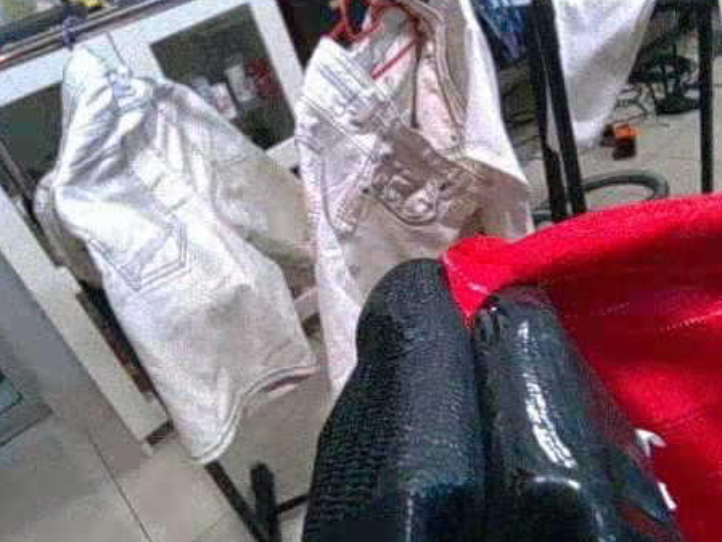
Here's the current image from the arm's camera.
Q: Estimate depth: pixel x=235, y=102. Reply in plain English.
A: 145.8 centimetres, roughly.
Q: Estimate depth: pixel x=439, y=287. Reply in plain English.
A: 8.1 centimetres, roughly.
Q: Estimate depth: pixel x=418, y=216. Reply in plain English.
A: 82.7 centimetres, roughly.
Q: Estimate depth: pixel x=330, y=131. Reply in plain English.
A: 75.9 centimetres, roughly.
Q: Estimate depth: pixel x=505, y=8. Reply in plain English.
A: 81.9 centimetres, roughly.
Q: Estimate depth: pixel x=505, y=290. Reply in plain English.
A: 8.1 centimetres, roughly.
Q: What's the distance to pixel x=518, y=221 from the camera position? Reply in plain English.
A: I'd estimate 82.2 centimetres.
